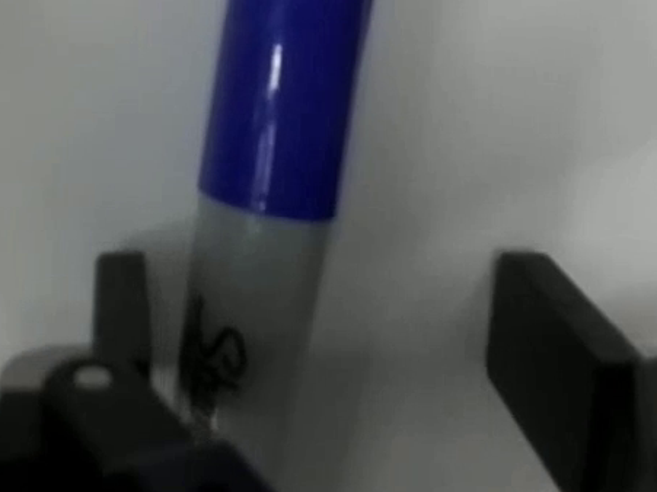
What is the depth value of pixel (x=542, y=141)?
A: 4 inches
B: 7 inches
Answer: B
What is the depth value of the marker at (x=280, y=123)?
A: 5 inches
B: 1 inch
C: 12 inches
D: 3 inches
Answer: A
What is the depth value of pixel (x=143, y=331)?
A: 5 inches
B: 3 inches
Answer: A
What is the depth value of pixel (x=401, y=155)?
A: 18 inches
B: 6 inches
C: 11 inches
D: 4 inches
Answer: B
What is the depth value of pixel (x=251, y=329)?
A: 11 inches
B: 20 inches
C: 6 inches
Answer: C
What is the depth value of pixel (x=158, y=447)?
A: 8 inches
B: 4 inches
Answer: B
